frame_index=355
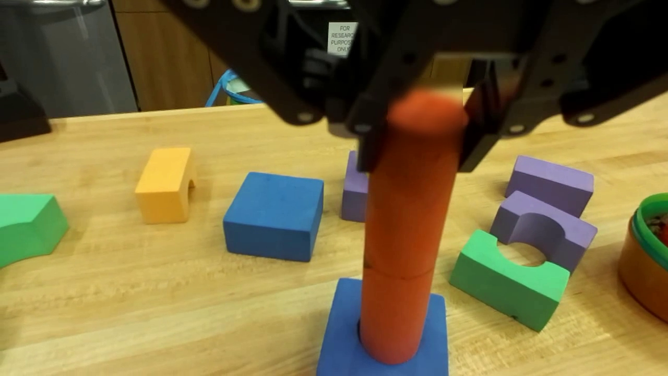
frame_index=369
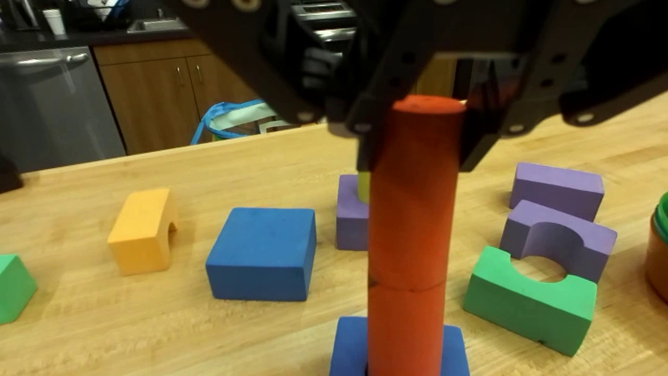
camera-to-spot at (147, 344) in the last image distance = 17 centimeters
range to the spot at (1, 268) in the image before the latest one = 25 centimeters
